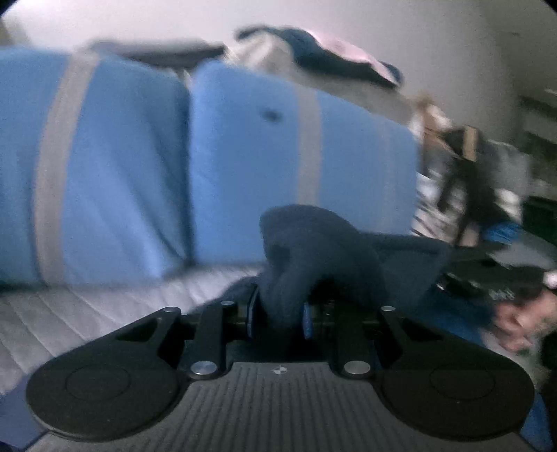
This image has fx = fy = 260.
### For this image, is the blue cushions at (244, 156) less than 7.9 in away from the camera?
no

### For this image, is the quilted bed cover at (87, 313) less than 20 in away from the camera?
yes

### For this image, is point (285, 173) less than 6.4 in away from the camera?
no

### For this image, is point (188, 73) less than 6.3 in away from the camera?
no

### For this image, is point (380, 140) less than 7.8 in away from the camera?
no

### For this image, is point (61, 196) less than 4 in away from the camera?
no

